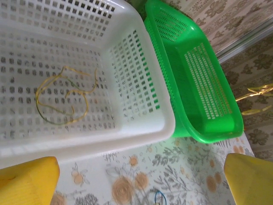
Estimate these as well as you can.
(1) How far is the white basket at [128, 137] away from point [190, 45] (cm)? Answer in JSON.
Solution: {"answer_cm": 47.3}
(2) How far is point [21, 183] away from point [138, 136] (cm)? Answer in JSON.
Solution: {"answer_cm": 14.6}
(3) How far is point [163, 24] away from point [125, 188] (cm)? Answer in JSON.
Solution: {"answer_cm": 44.1}
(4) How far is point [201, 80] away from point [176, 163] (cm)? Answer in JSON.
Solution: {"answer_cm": 28.2}
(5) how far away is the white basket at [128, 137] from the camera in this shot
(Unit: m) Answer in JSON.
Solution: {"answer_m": 0.196}
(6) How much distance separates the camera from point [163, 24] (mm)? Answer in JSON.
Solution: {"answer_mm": 488}
